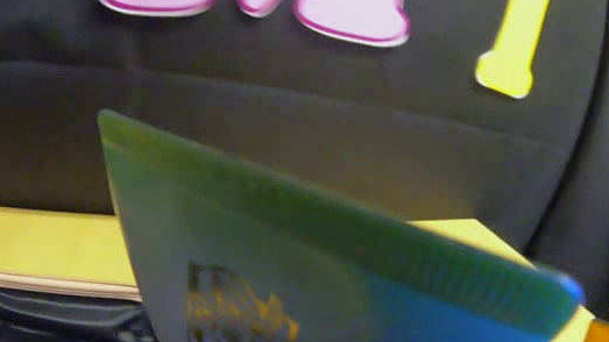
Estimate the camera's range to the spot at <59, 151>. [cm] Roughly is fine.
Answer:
39
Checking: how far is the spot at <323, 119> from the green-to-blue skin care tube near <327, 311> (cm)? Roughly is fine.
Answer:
43
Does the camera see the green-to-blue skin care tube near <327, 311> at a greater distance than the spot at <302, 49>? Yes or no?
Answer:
no
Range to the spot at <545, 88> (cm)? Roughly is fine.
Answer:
57
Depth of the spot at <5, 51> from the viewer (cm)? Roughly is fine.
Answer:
29
